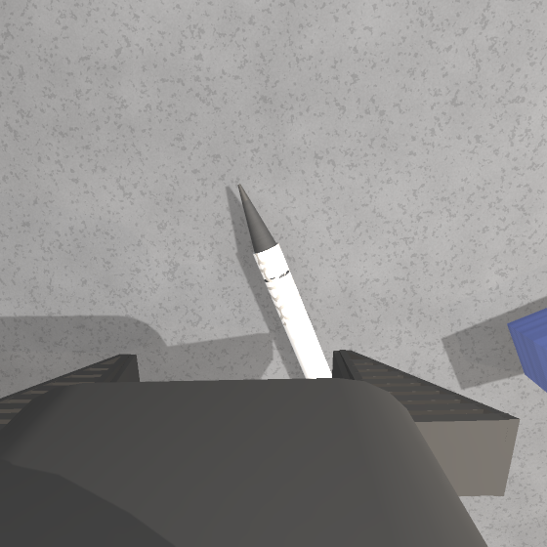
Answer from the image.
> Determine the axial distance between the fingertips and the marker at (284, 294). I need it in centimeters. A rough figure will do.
About 2 cm.
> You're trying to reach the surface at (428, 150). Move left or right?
For the surface at (428, 150), it's right.
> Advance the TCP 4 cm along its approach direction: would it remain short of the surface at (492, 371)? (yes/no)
no
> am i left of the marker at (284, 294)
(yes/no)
yes
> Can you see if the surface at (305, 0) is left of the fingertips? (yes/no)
no
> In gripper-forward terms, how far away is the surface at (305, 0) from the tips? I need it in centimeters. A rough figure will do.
4 cm more.
